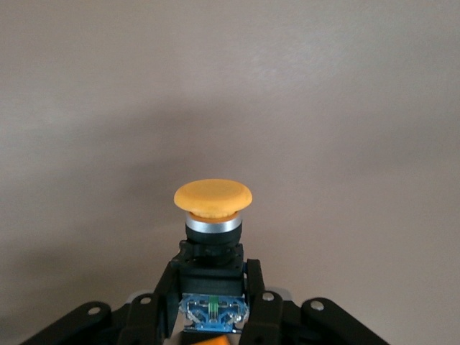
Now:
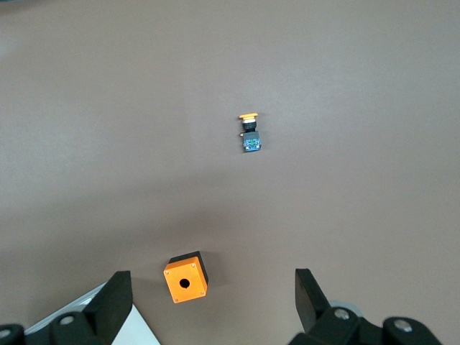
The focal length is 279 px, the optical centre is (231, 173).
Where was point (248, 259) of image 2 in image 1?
hidden
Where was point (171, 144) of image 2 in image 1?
[165, 168]
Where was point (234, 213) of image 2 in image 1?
[276, 267]
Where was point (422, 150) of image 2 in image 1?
out of view
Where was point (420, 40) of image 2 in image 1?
out of view
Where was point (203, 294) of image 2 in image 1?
out of view
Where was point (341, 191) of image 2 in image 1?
[446, 226]
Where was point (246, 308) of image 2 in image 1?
out of view
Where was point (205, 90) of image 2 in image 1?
[222, 67]
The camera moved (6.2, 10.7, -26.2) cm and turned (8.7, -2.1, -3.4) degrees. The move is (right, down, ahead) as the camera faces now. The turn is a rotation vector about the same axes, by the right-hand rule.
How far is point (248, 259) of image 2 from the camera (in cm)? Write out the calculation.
In image 1: hidden, so can't triangulate
Depth by eye ≈ 64.4 cm
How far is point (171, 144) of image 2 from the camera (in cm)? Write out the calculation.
In image 1: (165, 168)
Lens distortion: small
Corrected for the turn = (165, 168) rotated by (-8.7, 2.1, 3.4) degrees = (174, 207)
Parallax in y = 207 − 144 = 63 px
Pixels from centre = 207 − 173 = 34 px
Depth = (focal length × move down − pixels from centre × move ahead) / parallax = (279 × 10.7 − 34 × (-26.2)) / 63 = (2985.3 − (-890.8)) / 63 = 3876.1 / 63 = 61.5 cm
